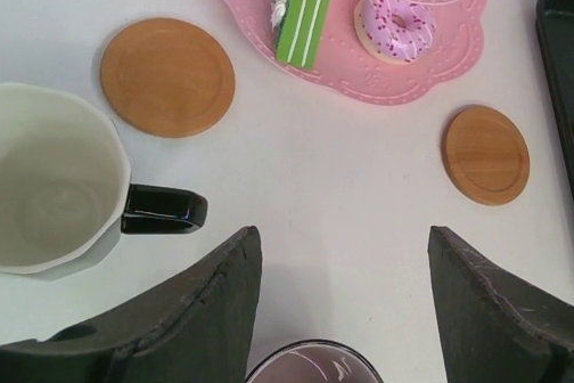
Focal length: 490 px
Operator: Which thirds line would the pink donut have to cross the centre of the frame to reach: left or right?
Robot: left
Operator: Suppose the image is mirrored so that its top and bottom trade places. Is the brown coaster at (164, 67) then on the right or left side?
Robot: left
